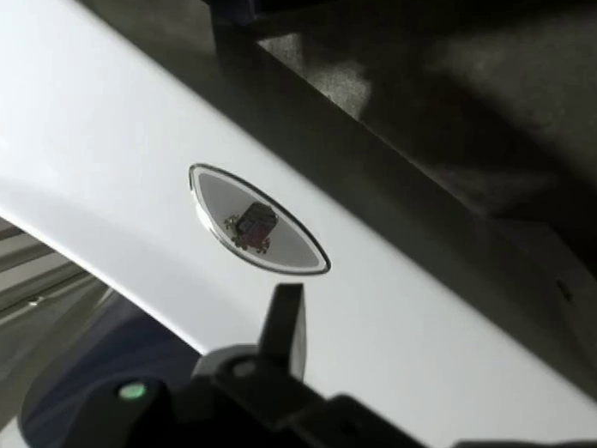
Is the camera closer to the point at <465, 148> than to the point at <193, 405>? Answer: No
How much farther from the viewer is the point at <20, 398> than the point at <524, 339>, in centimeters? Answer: 12.5cm
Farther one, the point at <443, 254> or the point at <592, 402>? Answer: The point at <443, 254>
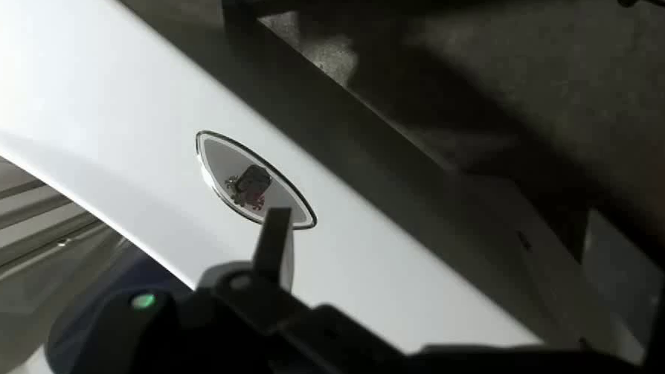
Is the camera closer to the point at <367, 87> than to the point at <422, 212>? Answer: No
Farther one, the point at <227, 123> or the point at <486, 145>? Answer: The point at <486, 145>
